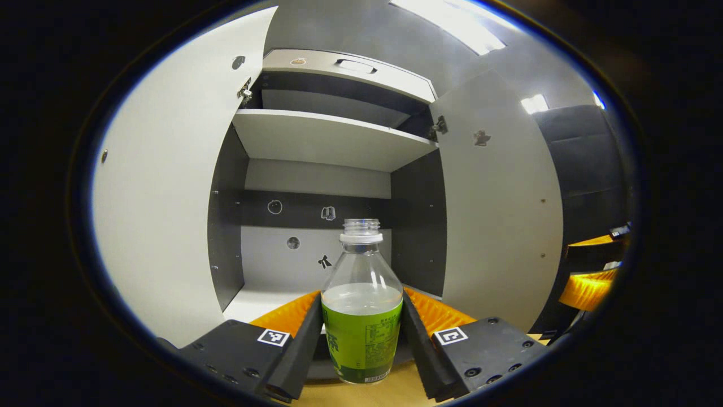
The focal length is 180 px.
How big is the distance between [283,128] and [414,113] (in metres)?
0.40

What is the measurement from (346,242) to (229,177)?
14.10 inches

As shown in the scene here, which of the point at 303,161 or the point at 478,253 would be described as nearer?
the point at 478,253

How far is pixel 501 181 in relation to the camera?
0.828ft

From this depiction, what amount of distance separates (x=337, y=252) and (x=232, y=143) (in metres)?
0.46

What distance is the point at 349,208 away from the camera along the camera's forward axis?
1.895ft

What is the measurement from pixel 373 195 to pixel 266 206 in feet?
1.15

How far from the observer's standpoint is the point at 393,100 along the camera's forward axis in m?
0.43

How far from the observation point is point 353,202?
586 mm

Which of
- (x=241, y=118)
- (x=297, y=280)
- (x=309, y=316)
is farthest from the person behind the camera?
(x=297, y=280)

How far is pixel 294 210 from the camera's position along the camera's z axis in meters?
0.51

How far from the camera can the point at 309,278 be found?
0.50 meters

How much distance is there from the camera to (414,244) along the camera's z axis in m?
0.50

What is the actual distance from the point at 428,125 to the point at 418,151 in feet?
0.31

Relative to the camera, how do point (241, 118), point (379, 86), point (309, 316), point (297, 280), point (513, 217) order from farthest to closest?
point (297, 280) > point (379, 86) > point (241, 118) > point (513, 217) > point (309, 316)

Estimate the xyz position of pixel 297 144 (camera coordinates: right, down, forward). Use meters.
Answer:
(-0.162, -0.178, 0.418)

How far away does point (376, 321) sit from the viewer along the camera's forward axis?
0.09 meters

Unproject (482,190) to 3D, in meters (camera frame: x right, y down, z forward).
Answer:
(0.237, -0.035, 0.294)

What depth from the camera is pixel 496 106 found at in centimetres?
22.9

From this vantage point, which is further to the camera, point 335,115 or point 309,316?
point 335,115

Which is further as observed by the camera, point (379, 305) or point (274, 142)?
point (274, 142)

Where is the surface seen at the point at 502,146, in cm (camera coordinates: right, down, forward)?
(26.2, -12.5, 24.0)

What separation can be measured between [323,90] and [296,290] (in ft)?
2.13
